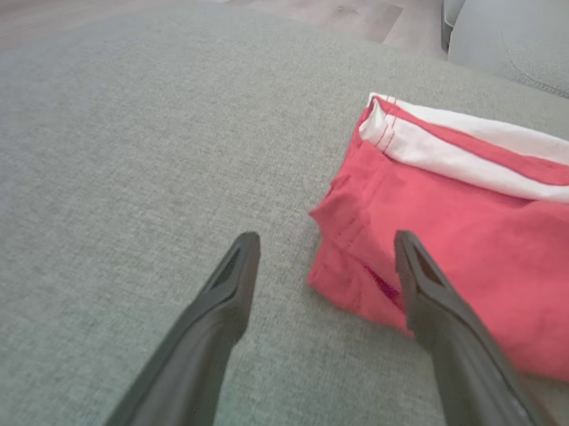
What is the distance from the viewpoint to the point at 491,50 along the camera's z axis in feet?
1.983

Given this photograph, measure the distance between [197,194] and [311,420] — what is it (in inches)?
4.01

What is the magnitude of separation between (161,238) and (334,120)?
0.121 meters

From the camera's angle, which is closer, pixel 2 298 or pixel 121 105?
pixel 2 298

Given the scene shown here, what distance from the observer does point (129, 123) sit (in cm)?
19.1

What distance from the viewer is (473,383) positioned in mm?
59

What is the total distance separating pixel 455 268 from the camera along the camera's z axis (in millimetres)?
125

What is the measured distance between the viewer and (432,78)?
27.4 centimetres

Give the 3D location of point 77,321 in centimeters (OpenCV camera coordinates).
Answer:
(-6.9, 3.6, 12.1)

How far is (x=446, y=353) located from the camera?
0.069 meters

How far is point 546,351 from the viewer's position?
0.332 ft

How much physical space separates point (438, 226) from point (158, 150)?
0.139m

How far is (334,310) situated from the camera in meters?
0.124

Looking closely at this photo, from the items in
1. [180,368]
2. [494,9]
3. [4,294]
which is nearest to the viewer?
[180,368]

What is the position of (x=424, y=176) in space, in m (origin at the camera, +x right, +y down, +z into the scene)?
(0.071, -0.019, 0.167)

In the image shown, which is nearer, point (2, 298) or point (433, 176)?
point (2, 298)

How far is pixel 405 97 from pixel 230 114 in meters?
0.126

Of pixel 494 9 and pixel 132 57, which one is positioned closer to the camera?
pixel 132 57

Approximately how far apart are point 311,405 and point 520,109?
0.889 ft

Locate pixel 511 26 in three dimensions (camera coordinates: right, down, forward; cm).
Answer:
(46.2, -38.5, 63.8)

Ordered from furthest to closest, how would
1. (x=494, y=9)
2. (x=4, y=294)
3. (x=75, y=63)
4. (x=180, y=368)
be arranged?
(x=494, y=9) > (x=75, y=63) > (x=4, y=294) > (x=180, y=368)

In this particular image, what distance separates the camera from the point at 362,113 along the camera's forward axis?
0.649 ft

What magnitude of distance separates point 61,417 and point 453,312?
0.114m
